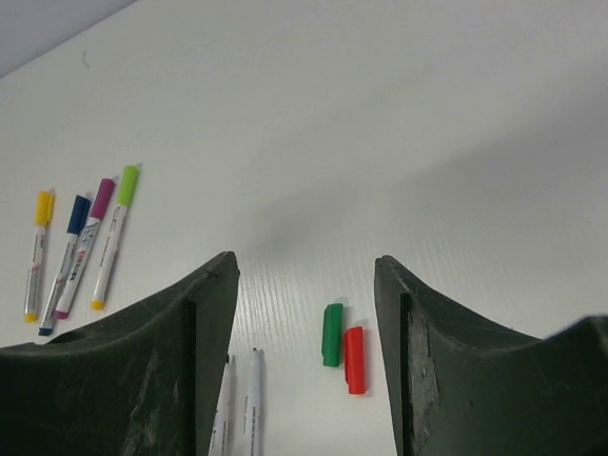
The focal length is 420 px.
What's the straight-line gap from fingertip to the red cap at (355, 359)?
Answer: Roughly 0.144 m
What's the straight-line gap from fingertip to the green cap at (332, 334)?
Answer: Roughly 0.145 m
